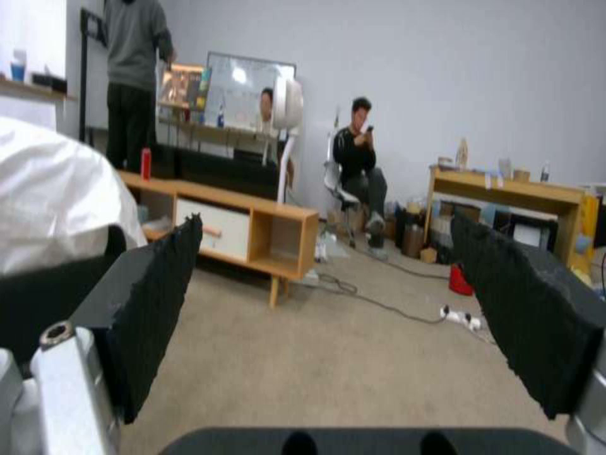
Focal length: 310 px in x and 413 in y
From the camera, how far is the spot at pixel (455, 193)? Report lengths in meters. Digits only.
3.559
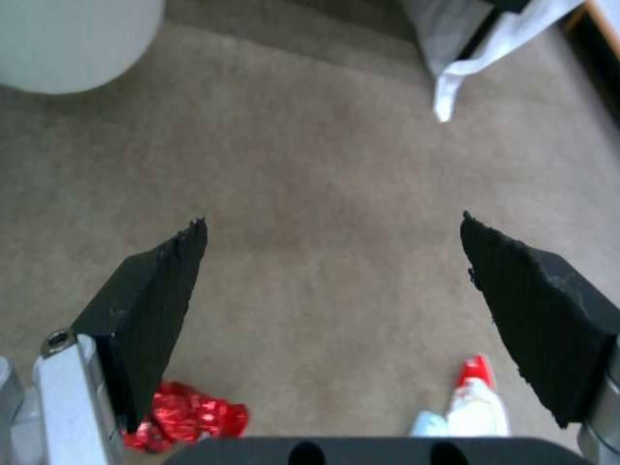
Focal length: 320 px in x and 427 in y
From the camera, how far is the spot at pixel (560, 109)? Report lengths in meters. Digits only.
1.040
